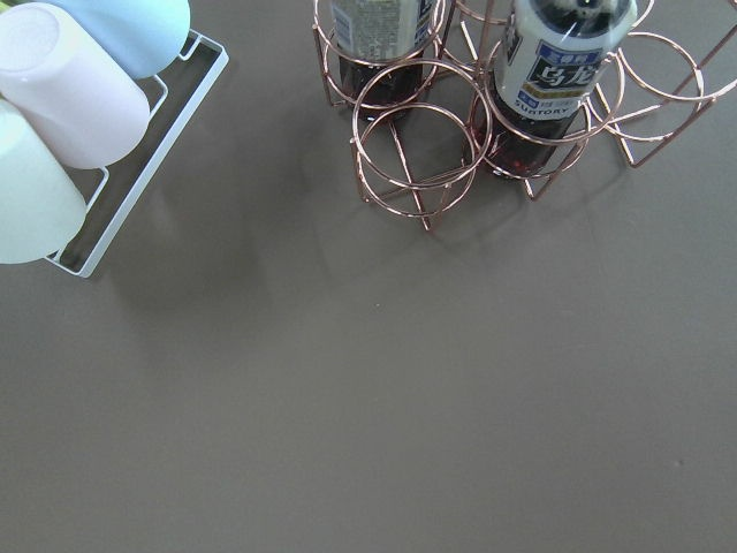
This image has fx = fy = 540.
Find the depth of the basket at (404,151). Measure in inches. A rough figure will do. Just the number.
18

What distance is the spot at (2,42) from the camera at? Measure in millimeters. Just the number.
282

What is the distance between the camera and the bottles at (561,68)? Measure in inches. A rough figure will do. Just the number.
11

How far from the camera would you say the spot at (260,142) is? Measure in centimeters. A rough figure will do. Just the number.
46

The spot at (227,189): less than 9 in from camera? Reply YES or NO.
NO

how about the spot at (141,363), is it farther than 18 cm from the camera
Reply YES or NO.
YES

